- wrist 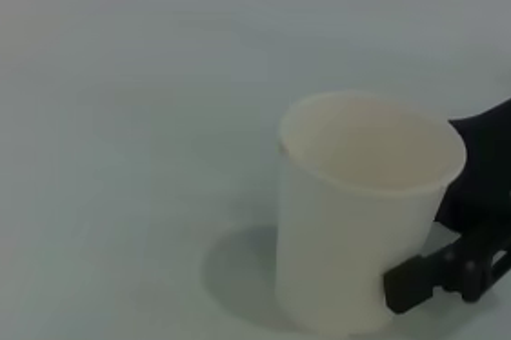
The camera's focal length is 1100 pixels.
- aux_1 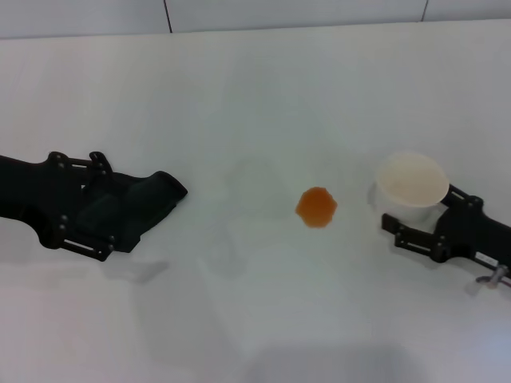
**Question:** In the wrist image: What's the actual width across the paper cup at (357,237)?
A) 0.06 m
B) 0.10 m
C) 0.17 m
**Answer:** A) 0.06 m

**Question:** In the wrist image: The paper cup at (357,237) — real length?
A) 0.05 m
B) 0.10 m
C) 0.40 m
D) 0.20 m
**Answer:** B) 0.10 m

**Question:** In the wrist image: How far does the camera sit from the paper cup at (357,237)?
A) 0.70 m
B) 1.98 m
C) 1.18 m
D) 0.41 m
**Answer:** D) 0.41 m

